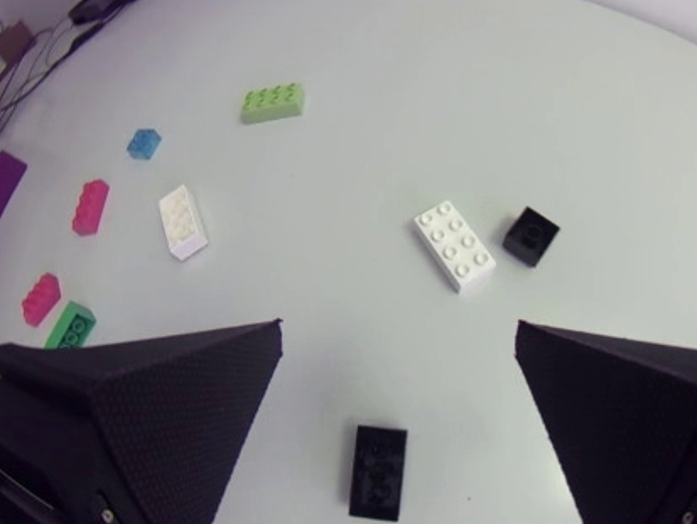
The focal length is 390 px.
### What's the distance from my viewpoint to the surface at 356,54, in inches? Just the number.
15.8

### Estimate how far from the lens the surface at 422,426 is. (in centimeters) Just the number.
24.0

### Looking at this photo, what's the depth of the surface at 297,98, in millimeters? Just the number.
360

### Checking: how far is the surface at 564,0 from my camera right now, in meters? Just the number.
0.394

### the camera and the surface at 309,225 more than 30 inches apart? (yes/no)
no

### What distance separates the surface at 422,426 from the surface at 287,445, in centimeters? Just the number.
9.6

